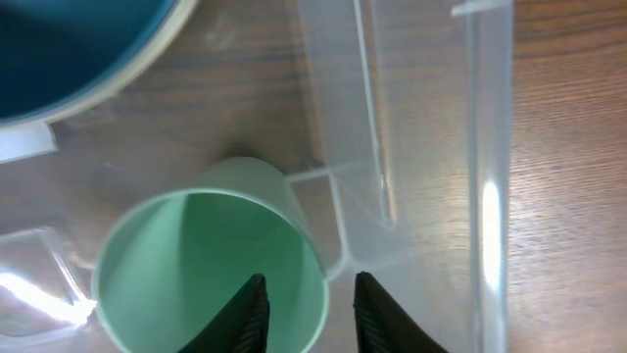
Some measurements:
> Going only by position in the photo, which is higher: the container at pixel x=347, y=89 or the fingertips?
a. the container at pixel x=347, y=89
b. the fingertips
a
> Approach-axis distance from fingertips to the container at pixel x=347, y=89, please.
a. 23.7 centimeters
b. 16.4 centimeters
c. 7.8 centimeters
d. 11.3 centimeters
d
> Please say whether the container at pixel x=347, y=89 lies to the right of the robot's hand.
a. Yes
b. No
a
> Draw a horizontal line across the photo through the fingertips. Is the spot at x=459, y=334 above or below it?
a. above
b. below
b
